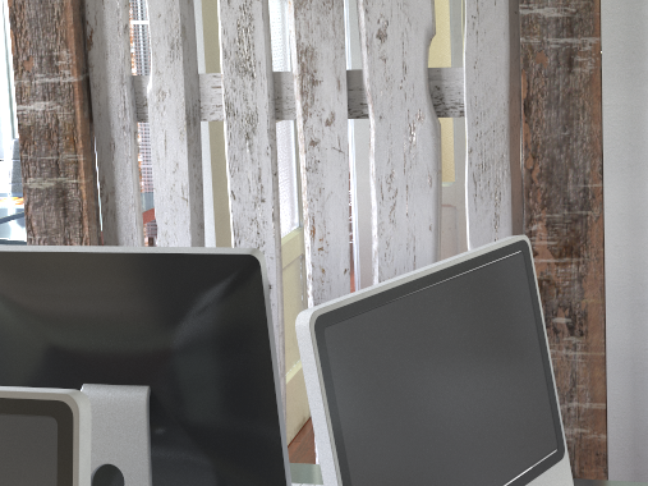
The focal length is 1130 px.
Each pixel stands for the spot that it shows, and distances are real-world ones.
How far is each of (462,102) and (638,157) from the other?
430 millimetres

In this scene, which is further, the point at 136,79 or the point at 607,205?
the point at 136,79

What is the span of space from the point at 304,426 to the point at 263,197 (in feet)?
5.49

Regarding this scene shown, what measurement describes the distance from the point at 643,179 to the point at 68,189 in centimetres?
142

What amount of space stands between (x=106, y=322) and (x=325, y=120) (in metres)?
1.17

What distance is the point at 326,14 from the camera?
2.67m

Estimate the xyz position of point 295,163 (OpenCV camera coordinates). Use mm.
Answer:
(-103, -296, 4191)

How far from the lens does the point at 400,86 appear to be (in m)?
2.66

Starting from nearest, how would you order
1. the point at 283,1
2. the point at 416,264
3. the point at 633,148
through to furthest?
the point at 633,148 < the point at 416,264 < the point at 283,1

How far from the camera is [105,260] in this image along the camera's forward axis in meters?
1.67

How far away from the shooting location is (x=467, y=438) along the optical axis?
4.86 ft

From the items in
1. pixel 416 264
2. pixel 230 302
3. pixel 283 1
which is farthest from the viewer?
pixel 283 1

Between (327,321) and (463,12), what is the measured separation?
150 inches

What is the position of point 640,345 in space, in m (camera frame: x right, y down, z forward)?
(0.73, 0.24, 2.60)

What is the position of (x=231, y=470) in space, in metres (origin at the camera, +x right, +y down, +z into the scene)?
(-0.14, 0.34, 1.74)

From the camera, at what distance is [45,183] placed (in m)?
2.92

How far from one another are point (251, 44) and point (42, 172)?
640 millimetres

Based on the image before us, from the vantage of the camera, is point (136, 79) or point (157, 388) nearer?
point (157, 388)

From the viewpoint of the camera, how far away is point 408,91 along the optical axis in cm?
266

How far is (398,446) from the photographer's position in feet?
4.51

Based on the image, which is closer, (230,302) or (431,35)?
(230,302)

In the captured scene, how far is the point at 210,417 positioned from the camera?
1.71 m

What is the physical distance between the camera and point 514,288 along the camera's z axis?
1590 millimetres
